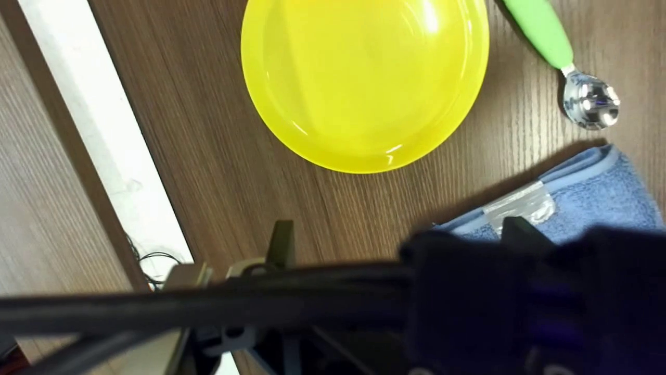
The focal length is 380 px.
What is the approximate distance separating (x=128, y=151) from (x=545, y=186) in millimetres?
395

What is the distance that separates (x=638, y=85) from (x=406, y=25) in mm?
174

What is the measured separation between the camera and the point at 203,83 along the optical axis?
35.1 centimetres

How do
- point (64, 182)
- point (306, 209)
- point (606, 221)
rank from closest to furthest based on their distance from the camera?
1. point (64, 182)
2. point (606, 221)
3. point (306, 209)

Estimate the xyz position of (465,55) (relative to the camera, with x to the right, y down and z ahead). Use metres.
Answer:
(0.099, -0.100, 0.287)

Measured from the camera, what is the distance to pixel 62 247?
0.965 feet

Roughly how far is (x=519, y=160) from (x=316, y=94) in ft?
0.586

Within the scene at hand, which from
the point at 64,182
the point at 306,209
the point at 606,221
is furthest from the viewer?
the point at 306,209

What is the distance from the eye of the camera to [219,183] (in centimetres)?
38.9

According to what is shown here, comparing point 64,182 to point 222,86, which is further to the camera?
point 222,86

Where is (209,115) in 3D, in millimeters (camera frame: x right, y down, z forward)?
(-118, -69, 362)

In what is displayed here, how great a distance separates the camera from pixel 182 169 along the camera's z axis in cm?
39.2

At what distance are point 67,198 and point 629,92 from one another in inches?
16.44

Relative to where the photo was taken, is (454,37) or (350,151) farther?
(350,151)

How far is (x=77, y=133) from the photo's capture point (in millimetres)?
272

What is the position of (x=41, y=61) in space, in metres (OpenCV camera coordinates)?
(-0.197, -0.086, 0.259)

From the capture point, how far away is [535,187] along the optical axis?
0.311 meters

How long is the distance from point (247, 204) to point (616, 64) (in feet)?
1.088

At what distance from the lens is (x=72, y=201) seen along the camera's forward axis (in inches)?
10.89

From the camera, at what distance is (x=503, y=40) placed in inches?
11.27

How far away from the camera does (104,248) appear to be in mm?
289

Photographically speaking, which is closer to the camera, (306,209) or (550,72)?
(550,72)

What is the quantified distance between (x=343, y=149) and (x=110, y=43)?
0.239 meters
